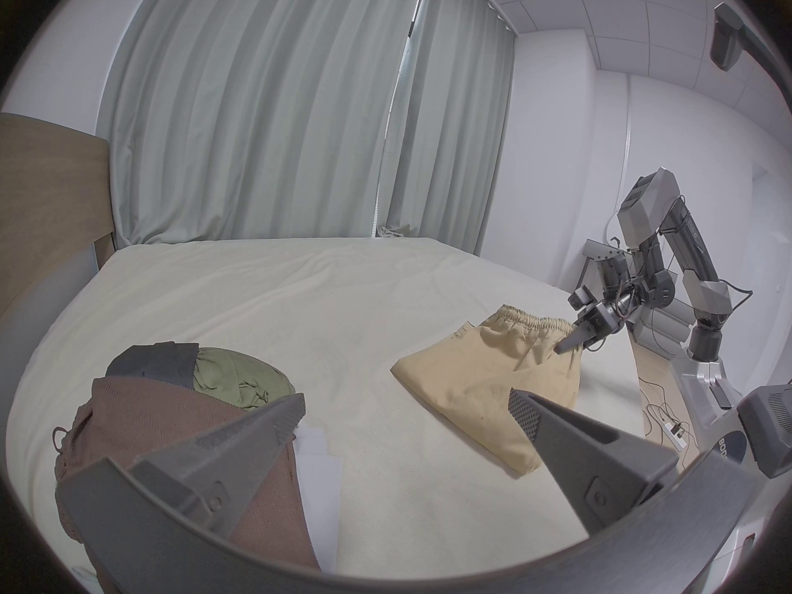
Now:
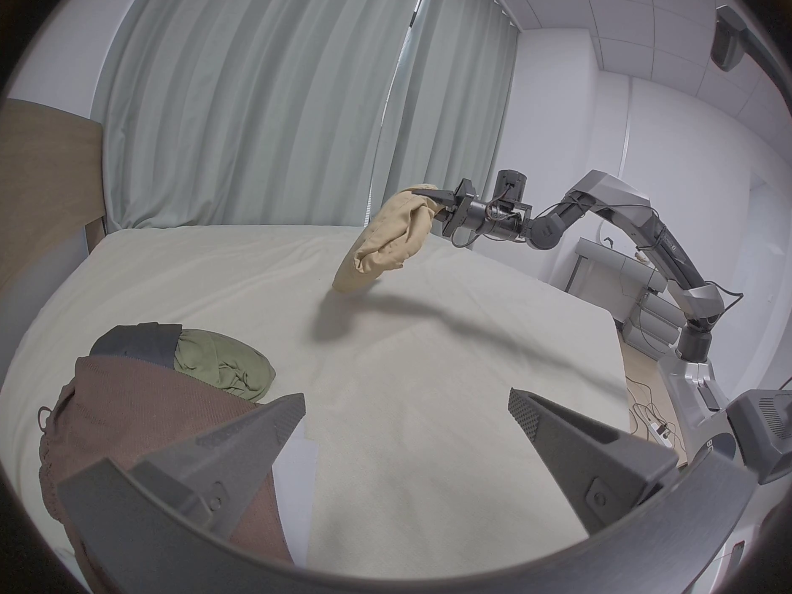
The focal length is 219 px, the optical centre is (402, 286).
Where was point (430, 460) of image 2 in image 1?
[451, 472]
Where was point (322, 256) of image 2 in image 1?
[333, 269]
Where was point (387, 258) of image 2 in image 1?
moved
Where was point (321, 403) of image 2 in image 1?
[341, 419]
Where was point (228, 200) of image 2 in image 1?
[237, 215]
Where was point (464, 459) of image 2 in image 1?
[484, 469]
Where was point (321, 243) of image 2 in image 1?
[331, 255]
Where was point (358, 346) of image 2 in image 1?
[374, 360]
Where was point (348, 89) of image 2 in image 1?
[351, 102]
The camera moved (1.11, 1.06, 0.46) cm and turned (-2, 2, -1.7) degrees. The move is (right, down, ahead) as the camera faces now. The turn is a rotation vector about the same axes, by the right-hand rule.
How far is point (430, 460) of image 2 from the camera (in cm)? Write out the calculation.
In image 1: (451, 472)
Lens distortion: too large to triangulate
Depth by eye ≈ 20.4 cm
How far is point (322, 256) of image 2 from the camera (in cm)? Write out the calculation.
In image 1: (333, 269)
Lens distortion: small
With the camera's turn undone = (333, 269) rotated by (2, -2, 1.7) degrees = (325, 259)
Disparity in x = 325 - 322 = 3 px, too small to triangulate
Depth by eye ≈ 71.1 cm
